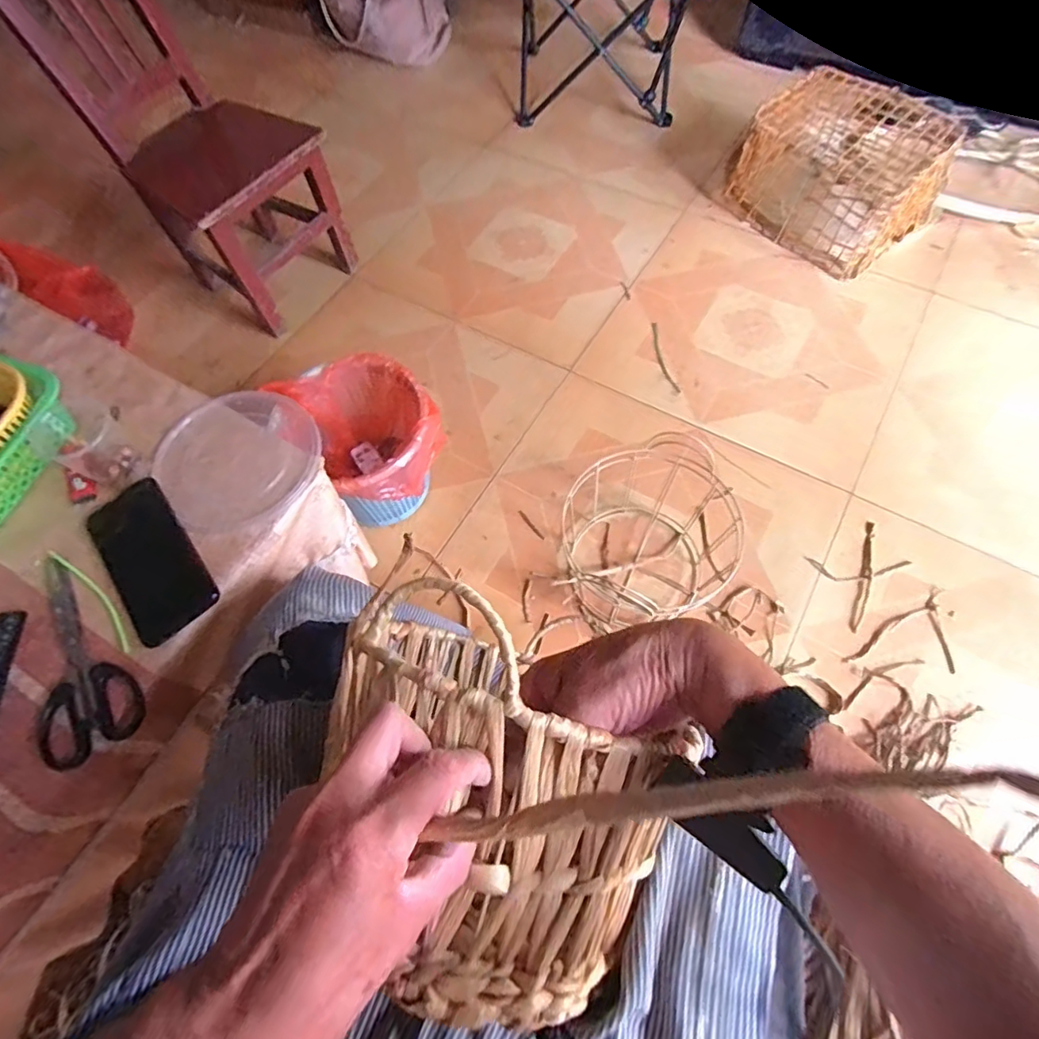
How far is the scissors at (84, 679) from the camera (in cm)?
48.0
